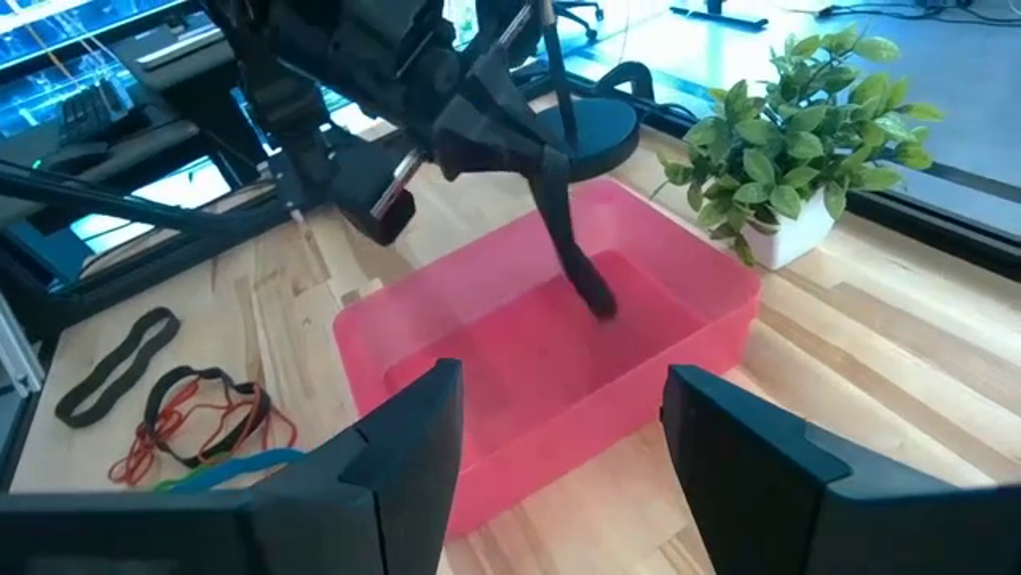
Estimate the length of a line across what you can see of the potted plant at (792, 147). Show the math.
Actual size ≈ 14.4 cm
Endpoints: (697, 214), (889, 79)
Apparent size = √((889 − 697)² + (214 − 79)²) = 235 px
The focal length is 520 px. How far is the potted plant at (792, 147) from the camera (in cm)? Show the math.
Distance from the camera = focal length × actual size ÷ apparent size = 520 × 14.4 ÷ 235 = 31.9 cm
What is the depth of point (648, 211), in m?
0.400
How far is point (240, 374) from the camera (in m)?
0.479
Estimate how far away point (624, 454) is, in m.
0.326
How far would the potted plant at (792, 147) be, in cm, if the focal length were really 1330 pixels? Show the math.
Distance from the camera = focal length × actual size ÷ apparent size = 1330 × 14.4 ÷ 235 = 81.5 cm
